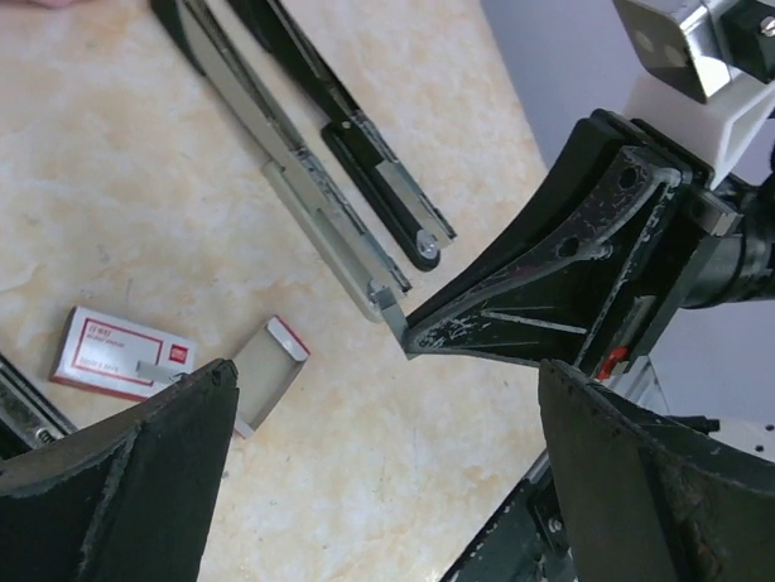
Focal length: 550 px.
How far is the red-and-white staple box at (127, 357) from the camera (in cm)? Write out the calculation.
Real size ≈ 3.9 cm
Edges: (116, 394), (137, 324)
Size in the image = √((137 - 116)² + (394 - 324)²) = 73 px
Depth = focal length × real size / size in the image = 550 × 3.9 / 73 = 29.4 cm
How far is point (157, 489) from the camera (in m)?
0.097
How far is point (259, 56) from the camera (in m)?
0.425
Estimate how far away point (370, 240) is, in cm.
42.0
